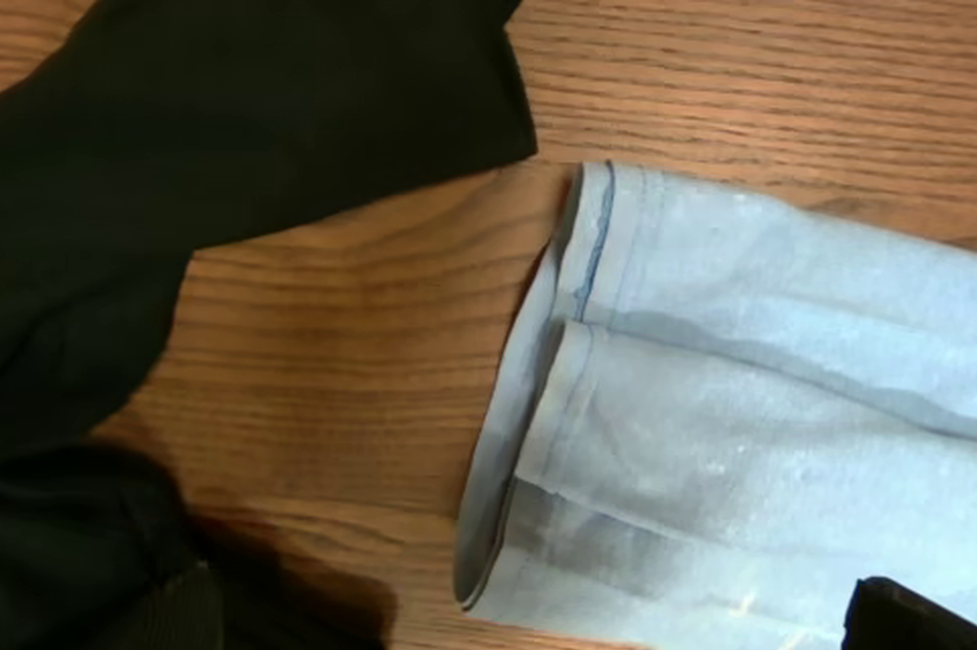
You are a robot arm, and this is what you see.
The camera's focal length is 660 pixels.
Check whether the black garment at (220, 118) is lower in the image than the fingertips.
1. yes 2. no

2

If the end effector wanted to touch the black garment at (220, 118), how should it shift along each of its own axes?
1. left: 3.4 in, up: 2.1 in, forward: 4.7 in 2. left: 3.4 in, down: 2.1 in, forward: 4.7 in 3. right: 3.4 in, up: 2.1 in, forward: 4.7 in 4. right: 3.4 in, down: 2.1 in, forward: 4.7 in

1

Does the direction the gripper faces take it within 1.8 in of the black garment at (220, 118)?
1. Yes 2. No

2

